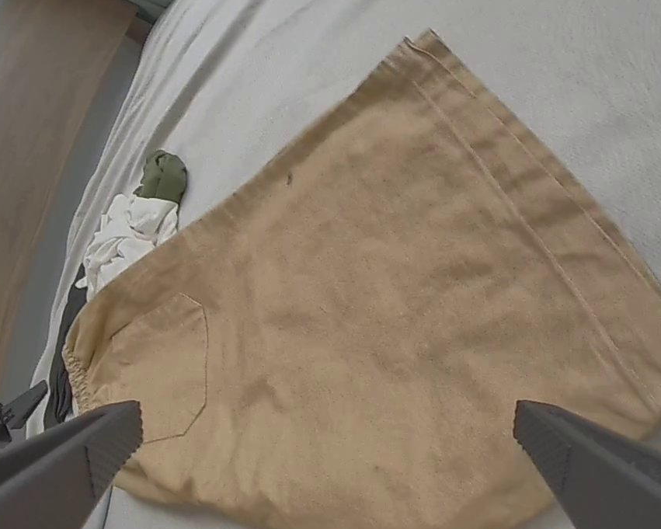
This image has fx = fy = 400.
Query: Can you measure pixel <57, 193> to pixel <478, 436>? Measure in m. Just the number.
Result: 1.140
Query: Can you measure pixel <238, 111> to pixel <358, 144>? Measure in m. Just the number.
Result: 0.224
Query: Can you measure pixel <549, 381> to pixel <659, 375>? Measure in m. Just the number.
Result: 0.041
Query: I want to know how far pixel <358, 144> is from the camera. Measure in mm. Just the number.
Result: 258
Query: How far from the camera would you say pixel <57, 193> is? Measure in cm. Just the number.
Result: 93.9
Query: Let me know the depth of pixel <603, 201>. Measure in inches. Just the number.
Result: 5.7
